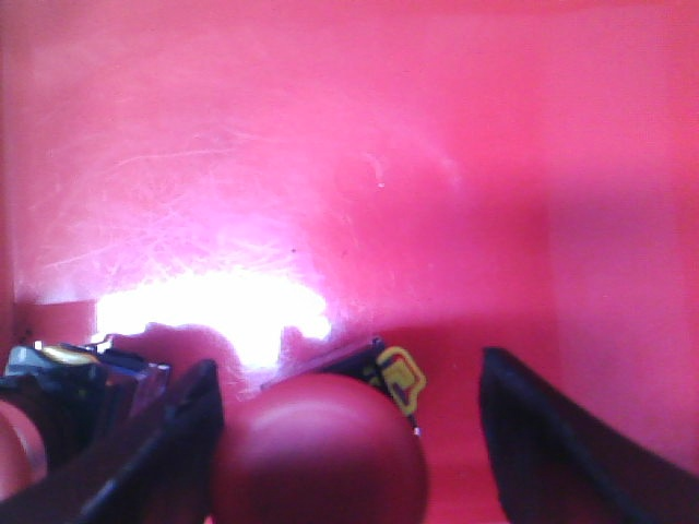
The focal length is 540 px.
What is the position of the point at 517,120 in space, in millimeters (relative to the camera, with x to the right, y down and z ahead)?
(54, -41, 170)

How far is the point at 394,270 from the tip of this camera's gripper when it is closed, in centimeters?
6.0

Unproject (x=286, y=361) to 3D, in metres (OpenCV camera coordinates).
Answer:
(-0.019, 0.035, 0.169)

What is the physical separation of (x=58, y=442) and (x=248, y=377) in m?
0.061

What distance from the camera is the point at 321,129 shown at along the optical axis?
0.173 meters

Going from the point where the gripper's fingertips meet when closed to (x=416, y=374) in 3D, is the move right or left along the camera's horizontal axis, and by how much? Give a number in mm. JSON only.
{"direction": "right", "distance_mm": 19}

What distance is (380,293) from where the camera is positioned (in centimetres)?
17.0

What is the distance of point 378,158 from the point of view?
0.564 ft

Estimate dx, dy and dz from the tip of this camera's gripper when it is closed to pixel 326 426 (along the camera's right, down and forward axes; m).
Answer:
(-0.006, -0.002, -0.027)

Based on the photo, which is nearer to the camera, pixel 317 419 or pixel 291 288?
pixel 317 419

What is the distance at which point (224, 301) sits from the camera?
17.1cm

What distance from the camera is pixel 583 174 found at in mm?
169

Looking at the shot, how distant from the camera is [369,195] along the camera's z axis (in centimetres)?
17.2

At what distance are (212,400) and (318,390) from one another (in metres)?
0.023

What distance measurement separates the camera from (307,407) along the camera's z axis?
90 millimetres

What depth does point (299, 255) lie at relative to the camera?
0.560 feet

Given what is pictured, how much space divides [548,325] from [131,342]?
0.131 metres

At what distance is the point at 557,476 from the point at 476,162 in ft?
0.362

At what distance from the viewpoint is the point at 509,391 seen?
9.6 centimetres

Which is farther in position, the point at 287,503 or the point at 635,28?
the point at 635,28

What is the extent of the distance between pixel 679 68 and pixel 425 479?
15.2 cm

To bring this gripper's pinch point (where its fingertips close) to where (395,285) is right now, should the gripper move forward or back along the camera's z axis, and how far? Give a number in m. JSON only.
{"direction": "forward", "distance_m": 0.053}

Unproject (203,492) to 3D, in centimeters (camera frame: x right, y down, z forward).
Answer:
(-2.6, 4.4, 9.7)

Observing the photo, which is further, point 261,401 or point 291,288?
point 291,288

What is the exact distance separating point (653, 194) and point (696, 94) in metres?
0.034
